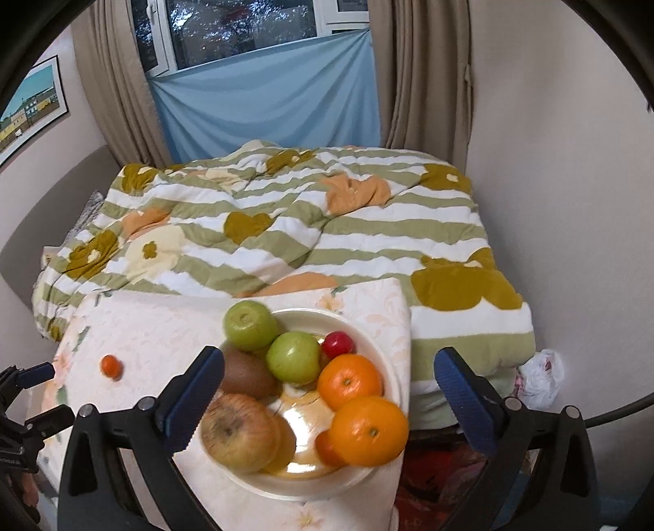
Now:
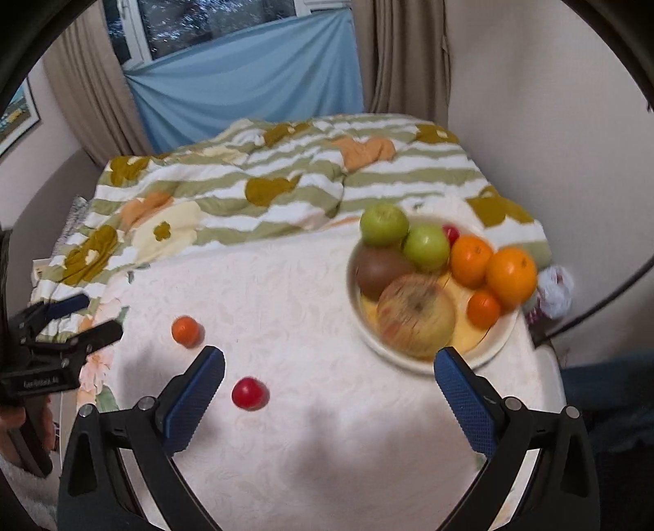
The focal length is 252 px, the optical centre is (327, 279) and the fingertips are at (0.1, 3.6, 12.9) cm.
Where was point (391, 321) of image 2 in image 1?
[201, 433]
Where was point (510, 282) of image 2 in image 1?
[350, 444]
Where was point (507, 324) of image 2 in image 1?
[352, 476]
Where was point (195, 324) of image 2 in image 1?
[117, 365]
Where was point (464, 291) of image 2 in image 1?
[331, 416]
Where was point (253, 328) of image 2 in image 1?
[150, 383]
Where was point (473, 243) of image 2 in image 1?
[346, 370]
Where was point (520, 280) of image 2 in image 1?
[362, 446]
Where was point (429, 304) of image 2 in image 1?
[234, 434]
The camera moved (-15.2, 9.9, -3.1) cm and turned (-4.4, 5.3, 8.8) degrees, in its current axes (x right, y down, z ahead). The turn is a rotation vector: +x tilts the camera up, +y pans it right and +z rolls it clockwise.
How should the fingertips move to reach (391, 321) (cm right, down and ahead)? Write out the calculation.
Match in image 1: (201, 433)
Lens distortion: too large to triangulate
Estimated depth ≈ 19.5 cm
Right of the camera ≈ 5.2 cm
Down from the camera ≈ 3.4 cm
From the fingertips = (right, down, depth) - fingertips = (5.2, 3.4, 19.5) - (0.1, 3.6, 12.9) = (5.1, -0.2, 6.6) cm
Between the fingers? no
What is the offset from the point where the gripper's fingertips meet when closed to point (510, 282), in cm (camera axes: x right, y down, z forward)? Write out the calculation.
Match in image 1: (350, 444)
Lens distortion: too large to triangulate
Estimated depth ≈ 18.6 cm
Right of the camera ≈ 16.9 cm
Down from the camera ≈ 0.3 cm
From the fingertips = (right, down, depth) - fingertips = (16.9, 0.3, 18.6) - (0.1, 3.6, 12.9) = (16.8, -3.3, 5.7) cm
Between the fingers? no
